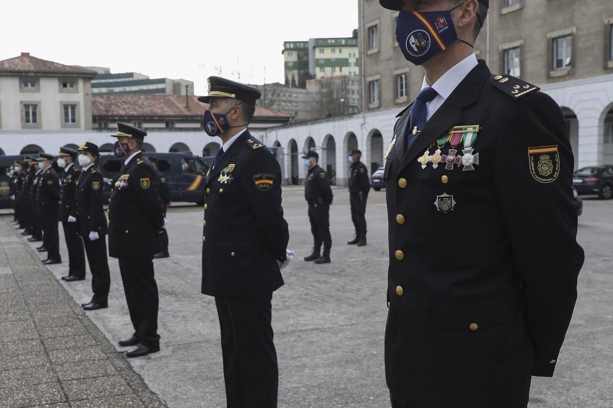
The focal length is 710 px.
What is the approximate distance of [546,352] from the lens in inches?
81.5

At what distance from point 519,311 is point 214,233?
235 cm

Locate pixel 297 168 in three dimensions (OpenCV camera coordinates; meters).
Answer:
(-0.78, -2.82, 57.32)

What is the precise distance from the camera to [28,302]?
832cm

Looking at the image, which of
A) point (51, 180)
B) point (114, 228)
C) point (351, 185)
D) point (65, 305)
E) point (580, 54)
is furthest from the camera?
point (580, 54)

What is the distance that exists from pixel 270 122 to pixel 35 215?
5176 cm

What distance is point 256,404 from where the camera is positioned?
149 inches

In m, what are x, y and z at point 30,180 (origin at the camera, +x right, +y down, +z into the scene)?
(-6.70, -0.57, 16.72)

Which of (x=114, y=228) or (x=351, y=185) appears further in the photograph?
(x=351, y=185)

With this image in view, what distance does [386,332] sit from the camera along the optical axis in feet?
7.65

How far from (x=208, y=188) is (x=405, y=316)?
90.5 inches

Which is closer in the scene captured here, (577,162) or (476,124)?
(476,124)

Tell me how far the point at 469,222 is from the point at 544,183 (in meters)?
0.23

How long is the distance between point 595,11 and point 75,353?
100 feet

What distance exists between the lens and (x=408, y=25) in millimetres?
2226

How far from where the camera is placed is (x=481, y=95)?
82.6 inches

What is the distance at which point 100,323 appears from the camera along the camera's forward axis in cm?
716

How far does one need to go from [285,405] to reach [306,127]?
50.7 meters

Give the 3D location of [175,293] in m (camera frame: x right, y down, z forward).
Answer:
(-1.70, 1.16, 8.99)

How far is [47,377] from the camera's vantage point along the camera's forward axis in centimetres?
520

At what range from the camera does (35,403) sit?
4.61m

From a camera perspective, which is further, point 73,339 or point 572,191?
point 73,339

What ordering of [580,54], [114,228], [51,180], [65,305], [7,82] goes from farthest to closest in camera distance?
1. [7,82]
2. [580,54]
3. [51,180]
4. [65,305]
5. [114,228]
